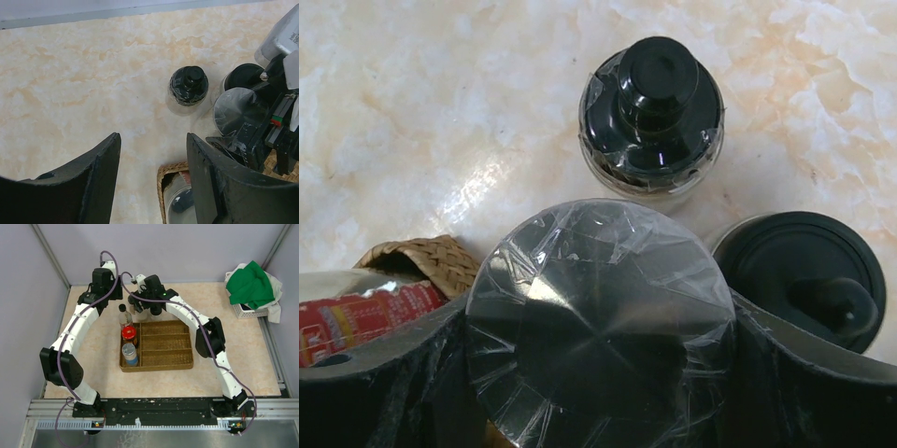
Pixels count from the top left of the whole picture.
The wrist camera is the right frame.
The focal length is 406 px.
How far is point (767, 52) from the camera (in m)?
0.263
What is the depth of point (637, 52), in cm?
12.5
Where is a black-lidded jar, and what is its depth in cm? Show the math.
Location: (801, 276)
Edges: (730, 230), (885, 307)
Size in the image = √((885 − 730)² + (307 − 230)²) = 173 px
Physical size ≈ 6.0 cm
Distance from the camera = focal length × physical size / size in the image = 406 × 6.0 / 173 = 14.1 cm
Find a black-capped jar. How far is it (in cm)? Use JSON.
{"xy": [652, 112], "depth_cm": 12.7}
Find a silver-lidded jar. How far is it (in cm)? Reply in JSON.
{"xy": [601, 313], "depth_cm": 9.7}
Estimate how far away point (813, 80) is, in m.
0.260
